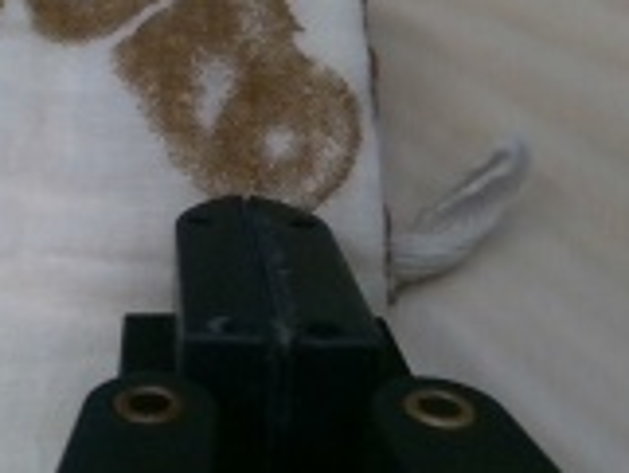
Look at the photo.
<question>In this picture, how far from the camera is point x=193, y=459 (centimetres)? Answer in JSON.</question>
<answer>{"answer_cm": 6.4}</answer>
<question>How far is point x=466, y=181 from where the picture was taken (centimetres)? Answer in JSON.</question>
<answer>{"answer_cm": 13.0}</answer>
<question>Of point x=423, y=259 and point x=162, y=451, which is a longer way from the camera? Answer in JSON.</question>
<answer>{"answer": "point x=423, y=259"}</answer>
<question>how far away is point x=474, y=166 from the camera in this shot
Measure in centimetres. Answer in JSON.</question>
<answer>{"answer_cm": 13.1}</answer>
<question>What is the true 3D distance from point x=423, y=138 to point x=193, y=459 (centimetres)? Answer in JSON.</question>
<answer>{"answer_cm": 7.9}</answer>
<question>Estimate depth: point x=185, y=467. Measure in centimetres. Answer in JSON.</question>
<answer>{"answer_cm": 6.4}</answer>
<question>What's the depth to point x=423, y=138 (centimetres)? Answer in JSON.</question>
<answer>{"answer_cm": 13.2}</answer>
